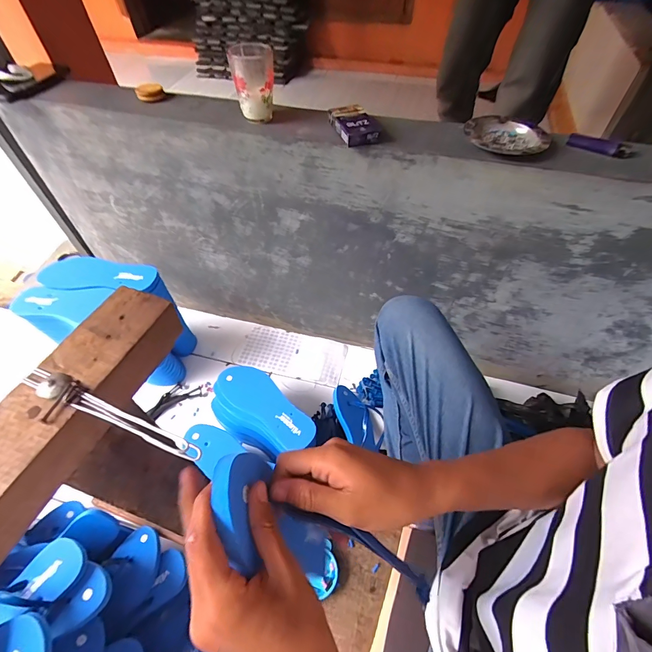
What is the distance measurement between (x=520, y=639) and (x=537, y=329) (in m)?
0.585

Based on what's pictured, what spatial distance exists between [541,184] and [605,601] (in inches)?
19.14

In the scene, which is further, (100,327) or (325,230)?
(325,230)

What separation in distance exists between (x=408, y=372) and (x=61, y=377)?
1.342 ft

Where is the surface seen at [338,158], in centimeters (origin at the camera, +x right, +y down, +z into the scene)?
(2.0, -26.5, 55.0)

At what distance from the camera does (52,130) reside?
0.659 meters

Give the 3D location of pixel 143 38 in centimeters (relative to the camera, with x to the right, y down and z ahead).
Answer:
(-102.1, -160.7, 194.7)

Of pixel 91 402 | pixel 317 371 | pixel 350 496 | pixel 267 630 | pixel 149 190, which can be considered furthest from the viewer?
pixel 317 371

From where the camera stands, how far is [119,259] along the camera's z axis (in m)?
0.920

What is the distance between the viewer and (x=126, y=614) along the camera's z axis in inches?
21.02

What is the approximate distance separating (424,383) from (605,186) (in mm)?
360

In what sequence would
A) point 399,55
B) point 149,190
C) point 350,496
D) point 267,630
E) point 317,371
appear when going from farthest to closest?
point 399,55 > point 317,371 > point 149,190 > point 350,496 > point 267,630

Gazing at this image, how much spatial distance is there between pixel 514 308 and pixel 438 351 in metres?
0.276

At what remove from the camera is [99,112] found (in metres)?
0.598

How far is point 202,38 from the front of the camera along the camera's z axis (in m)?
1.742

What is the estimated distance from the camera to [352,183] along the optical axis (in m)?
0.576

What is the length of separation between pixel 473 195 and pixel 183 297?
2.557ft

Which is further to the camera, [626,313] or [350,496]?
[626,313]

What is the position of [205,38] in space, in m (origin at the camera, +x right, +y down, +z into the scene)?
(-0.603, -1.435, 1.741)

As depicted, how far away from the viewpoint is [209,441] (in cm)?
65.6

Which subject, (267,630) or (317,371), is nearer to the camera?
(267,630)

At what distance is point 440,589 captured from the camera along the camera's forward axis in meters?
0.372

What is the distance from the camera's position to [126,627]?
0.524 m
